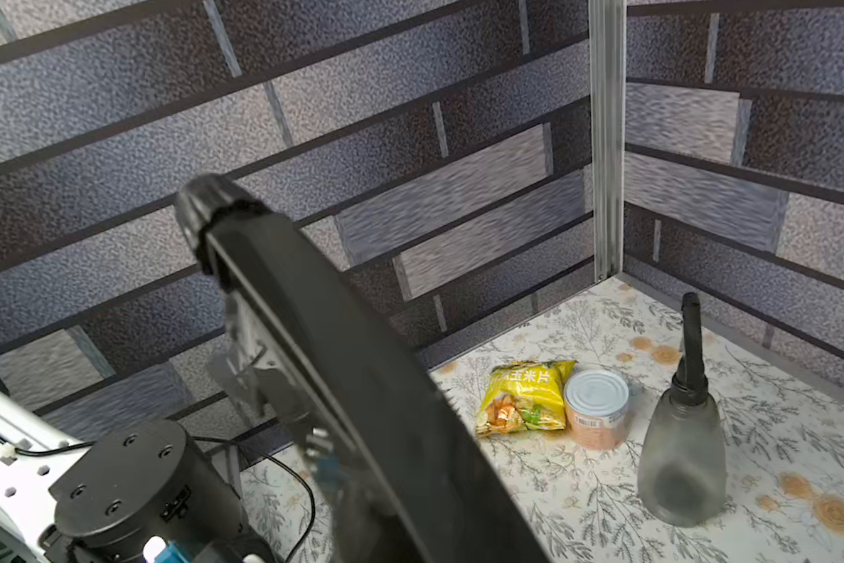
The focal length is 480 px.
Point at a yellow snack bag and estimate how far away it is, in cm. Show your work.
Position in the image: (522, 401)
Edges: (522, 362), (528, 429)
Span in pixels = √((528 − 522)² + (429 − 362)²) = 67 px
True span ≈ 8.9 cm
Depth = focal length × true span / span in pixels = 480 × 8.9 / 67 = 63.8 cm
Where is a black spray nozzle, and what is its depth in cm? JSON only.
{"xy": [688, 381], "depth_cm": 42.9}
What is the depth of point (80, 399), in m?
0.635
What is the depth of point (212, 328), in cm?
66.4
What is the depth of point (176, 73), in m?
0.518
